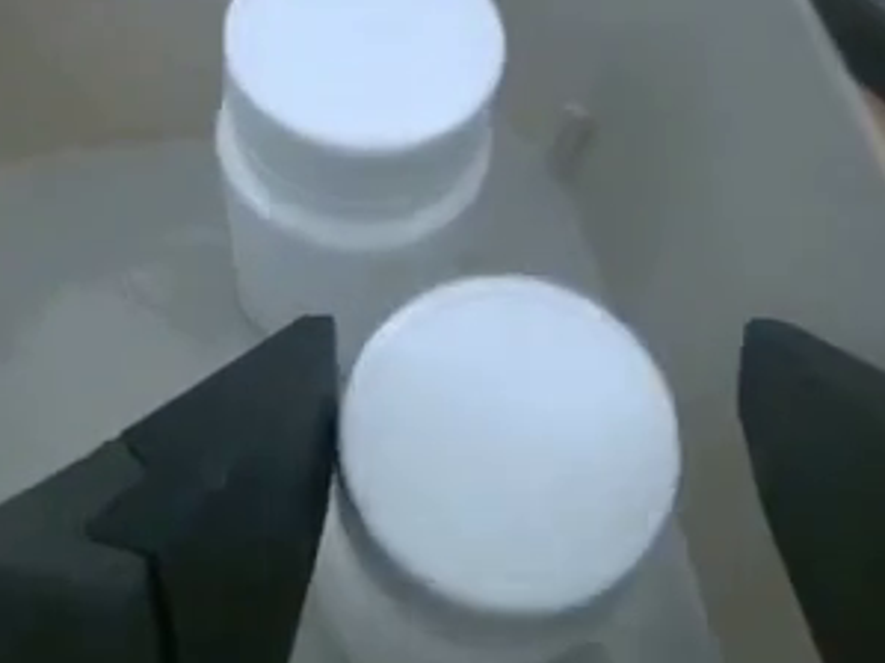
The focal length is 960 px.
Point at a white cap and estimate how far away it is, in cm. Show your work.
Position in the image: (507, 412)
Opposite edges: (510, 276), (510, 614)
Apparent size = 614 - 276 = 338 px
Physical size ≈ 3.5 cm
Depth = focal length · physical size / apparent size = 960 · 3.5 / 338 = 9.9 cm
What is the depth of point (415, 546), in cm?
9.1
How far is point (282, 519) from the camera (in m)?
0.082
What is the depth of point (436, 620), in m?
0.097
